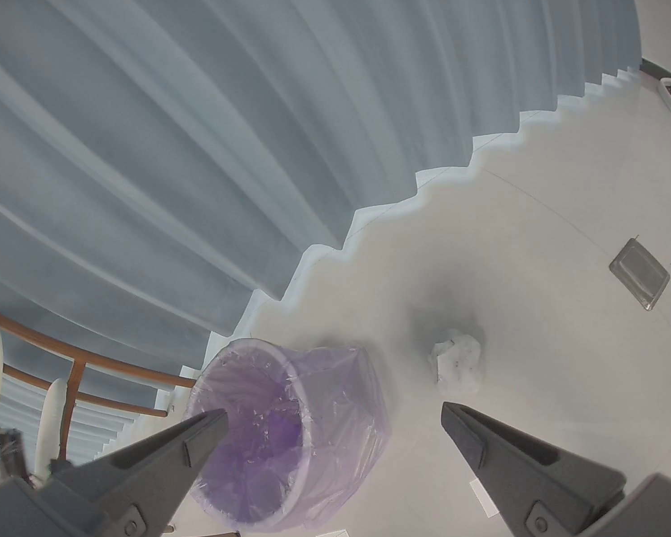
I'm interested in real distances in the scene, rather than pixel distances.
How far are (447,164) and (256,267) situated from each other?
0.552 metres

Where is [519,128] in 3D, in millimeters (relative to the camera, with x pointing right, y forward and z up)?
(535, 523, 432)

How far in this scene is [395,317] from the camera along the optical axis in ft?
1.479

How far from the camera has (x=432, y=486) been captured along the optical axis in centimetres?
25.0

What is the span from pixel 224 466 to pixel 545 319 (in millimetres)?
528

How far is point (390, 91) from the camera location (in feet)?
1.280

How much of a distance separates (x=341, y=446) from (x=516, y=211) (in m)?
0.548

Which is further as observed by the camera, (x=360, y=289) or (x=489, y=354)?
(x=360, y=289)

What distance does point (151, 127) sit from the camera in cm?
31.4

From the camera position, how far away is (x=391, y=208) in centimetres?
61.4

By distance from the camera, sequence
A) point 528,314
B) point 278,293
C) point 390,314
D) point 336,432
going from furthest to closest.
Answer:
point 278,293, point 390,314, point 528,314, point 336,432

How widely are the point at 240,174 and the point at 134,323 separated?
48.2 centimetres

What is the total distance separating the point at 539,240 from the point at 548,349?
216mm

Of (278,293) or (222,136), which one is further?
(278,293)

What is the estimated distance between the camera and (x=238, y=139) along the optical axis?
1.226ft

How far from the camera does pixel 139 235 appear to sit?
42.4cm

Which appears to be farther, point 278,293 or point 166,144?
point 278,293

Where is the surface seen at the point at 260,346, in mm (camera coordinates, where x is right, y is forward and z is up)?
(-86, 247, -87)

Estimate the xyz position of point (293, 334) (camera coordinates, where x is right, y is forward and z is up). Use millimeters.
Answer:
(-107, 565, -165)

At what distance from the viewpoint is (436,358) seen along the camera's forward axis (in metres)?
0.284

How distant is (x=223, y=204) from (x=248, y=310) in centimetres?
34.3

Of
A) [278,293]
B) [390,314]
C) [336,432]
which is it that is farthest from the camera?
[278,293]

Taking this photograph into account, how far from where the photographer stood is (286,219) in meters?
0.562
